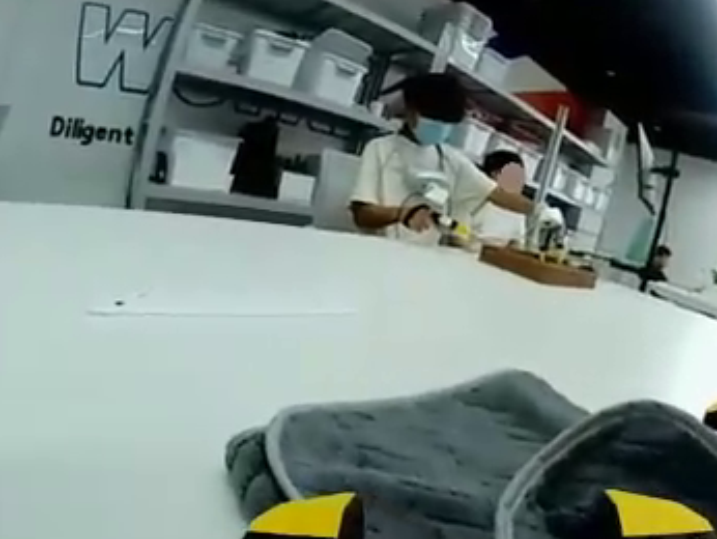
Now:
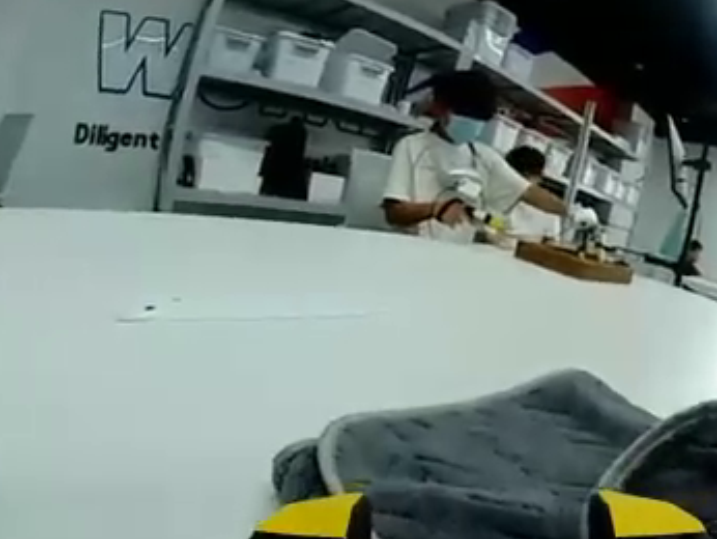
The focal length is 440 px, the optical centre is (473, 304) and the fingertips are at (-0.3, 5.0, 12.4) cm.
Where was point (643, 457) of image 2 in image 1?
[565, 451]
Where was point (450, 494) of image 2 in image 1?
[385, 480]
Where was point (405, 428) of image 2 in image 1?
[349, 419]
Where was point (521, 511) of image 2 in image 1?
[449, 497]
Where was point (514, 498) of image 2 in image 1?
[444, 485]
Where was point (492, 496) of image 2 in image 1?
[423, 483]
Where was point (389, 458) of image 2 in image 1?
[332, 446]
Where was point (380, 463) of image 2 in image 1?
[322, 450]
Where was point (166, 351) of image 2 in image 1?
[133, 345]
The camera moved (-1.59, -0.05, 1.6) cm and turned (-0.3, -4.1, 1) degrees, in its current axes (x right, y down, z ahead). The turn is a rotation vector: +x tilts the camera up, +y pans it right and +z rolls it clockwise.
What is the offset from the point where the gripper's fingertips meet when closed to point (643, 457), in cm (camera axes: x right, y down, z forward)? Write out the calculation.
Same point in image 1: (565, 451)
Lens distortion: too large to triangulate
Depth ≈ 16.6 cm
Right of the camera ≈ 7.1 cm
Down from the camera ≈ 6.3 cm
Offset = (right, down, depth) − fingertips = (7.1, 6.3, 16.6) − (-0.3, 5.0, 12.4) = (7.4, 1.3, 4.2) cm
Between the fingers? no
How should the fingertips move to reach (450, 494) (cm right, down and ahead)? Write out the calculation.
Same point in image 1: (385, 480)
Lens distortion: too large to triangulate
Depth ≈ 16.9 cm
Right of the camera ≈ -1.0 cm
Down from the camera ≈ 7.8 cm
Offset = (right, down, depth) − fingertips = (-1.0, 7.8, 16.9) − (-0.3, 5.0, 12.4) = (-0.7, 2.8, 4.5) cm
Between the fingers? no
